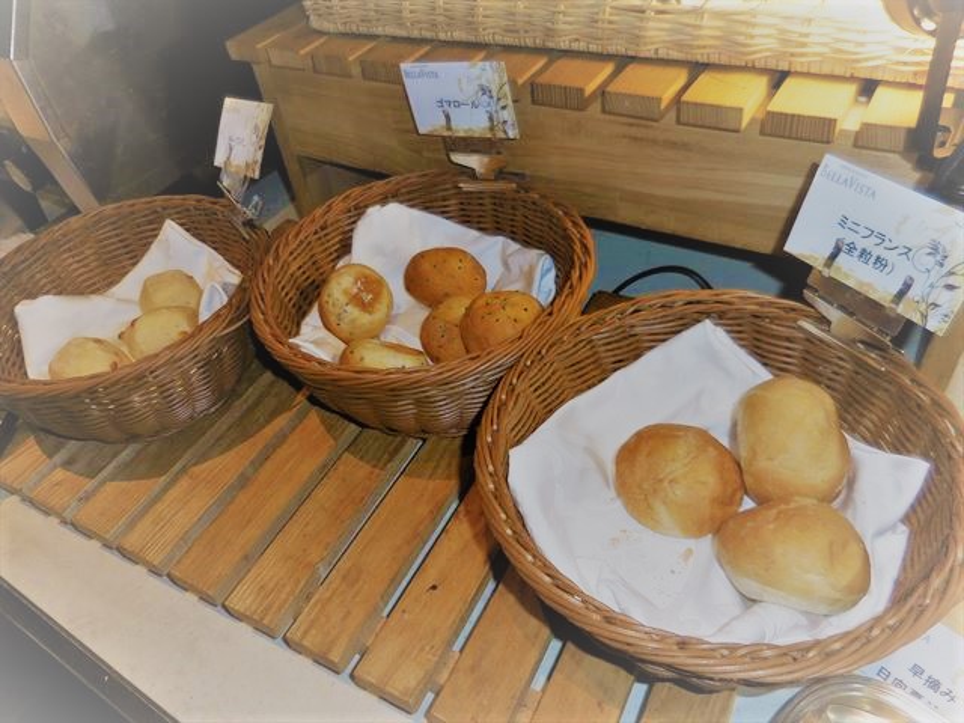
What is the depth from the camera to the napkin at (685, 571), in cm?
42.7
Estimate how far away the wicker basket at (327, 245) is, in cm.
56.6
